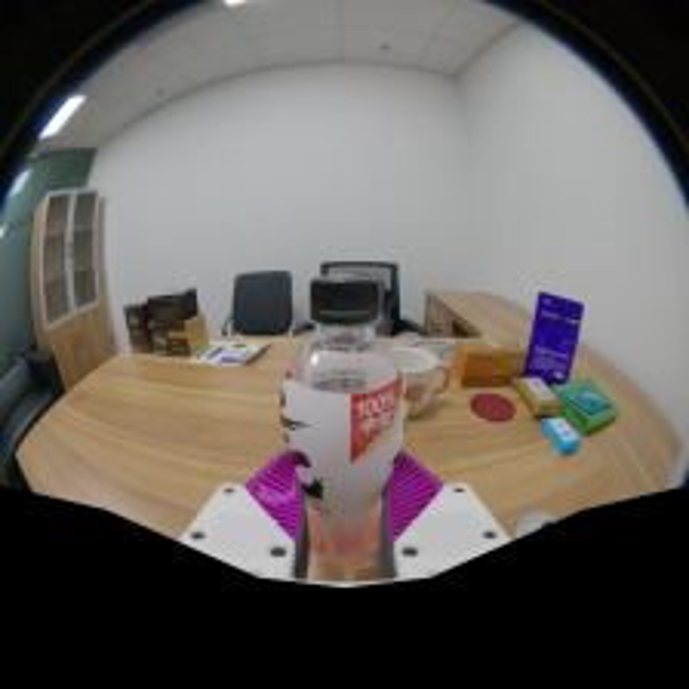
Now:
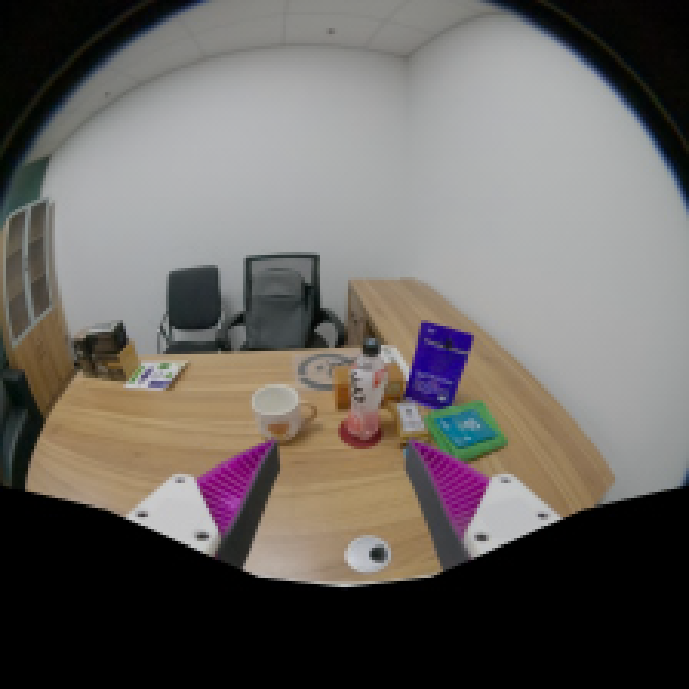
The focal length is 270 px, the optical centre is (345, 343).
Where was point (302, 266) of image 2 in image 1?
[382, 273]
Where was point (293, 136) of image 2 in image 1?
[363, 149]
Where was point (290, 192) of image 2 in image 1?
[363, 203]
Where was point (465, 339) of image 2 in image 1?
[577, 309]
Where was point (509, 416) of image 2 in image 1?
[610, 395]
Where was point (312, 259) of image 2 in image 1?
[391, 268]
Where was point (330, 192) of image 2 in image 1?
[403, 205]
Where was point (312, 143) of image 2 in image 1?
[382, 156]
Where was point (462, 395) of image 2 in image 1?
[570, 378]
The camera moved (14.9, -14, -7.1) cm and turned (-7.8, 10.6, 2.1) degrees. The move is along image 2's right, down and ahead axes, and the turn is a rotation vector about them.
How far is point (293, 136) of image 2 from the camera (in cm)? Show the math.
Same point in image 1: (363, 149)
Lens distortion: too large to triangulate
Depth by eye ≈ 129.9 cm
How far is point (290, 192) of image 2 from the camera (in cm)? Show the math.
Same point in image 1: (363, 203)
Lens distortion: too large to triangulate
Depth by eye ≈ 148.7 cm
